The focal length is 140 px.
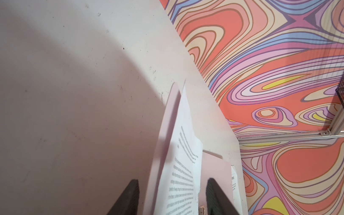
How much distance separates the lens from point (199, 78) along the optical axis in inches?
18.05

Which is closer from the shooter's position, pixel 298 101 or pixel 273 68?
pixel 273 68

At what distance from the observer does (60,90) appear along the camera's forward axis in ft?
0.393

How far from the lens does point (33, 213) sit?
0.307 ft

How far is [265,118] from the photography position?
0.733m

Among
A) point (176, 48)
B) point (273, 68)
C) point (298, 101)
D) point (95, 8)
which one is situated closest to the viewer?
point (95, 8)

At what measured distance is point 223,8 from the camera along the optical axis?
0.357m

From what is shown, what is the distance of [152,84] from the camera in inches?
9.27

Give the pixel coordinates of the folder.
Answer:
(217,170)

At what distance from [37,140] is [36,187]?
0.029 meters

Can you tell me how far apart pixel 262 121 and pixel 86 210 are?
0.845 metres

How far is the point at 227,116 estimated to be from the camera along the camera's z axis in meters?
0.741

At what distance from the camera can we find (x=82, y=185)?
120 millimetres

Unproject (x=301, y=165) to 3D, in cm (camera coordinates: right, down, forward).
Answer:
(67.3, 28.4, 74.5)

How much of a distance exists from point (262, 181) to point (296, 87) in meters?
0.524

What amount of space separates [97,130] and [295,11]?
0.495m

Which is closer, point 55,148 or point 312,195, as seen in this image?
point 55,148

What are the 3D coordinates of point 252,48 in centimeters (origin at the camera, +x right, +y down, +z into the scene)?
(24.6, -16.9, 43.7)
